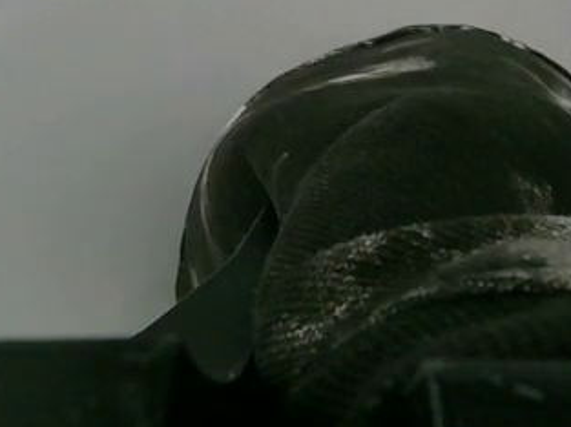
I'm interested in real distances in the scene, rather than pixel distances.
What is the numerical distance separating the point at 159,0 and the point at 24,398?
0.874ft

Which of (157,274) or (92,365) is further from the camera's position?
(157,274)

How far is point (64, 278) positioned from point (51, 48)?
0.09 metres

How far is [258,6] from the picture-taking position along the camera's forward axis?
31.1 cm

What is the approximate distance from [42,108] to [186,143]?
6.4 centimetres

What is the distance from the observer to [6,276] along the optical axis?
26.5 cm

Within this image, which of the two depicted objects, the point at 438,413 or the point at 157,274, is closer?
the point at 438,413

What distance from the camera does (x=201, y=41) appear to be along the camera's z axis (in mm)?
297

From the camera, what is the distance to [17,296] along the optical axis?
10.60 inches

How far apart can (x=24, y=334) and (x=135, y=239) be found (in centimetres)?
5.4

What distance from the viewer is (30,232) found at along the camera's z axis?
267 mm

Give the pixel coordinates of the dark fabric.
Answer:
[446,183]

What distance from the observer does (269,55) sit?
1.051ft

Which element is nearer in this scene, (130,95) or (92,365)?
(92,365)

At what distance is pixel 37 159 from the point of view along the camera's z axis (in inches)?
10.35

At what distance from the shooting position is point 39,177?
0.869 feet

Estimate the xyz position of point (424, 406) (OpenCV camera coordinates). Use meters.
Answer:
(0.006, 0.009, 0.033)

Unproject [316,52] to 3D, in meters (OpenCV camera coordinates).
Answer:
(0.015, -0.078, 0.338)
